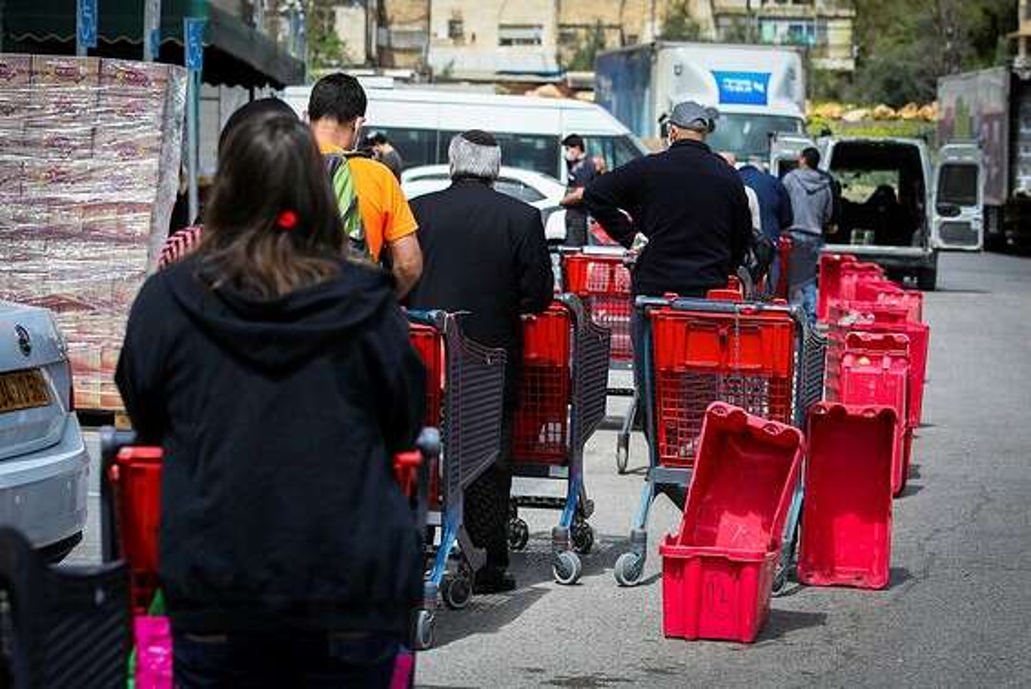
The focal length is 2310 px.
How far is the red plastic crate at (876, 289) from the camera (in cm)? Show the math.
Endpoints: (855, 292), (903, 289)
Actual span ≈ 36.8 cm
Apparent span = √((903 - 855)² + (292 - 289)²) = 48 px
Depth = focal length · actual span / apparent span = 2310 · 36.8 / 48 = 1771.0 cm
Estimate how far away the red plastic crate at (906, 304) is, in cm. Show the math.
Endpoints: (877, 300), (924, 300)
Actual span ≈ 33.2 cm
Apparent span = 924 - 877 = 47 px
Depth = focal length · actual span / apparent span = 2310 · 33.2 / 47 = 1631.7 cm
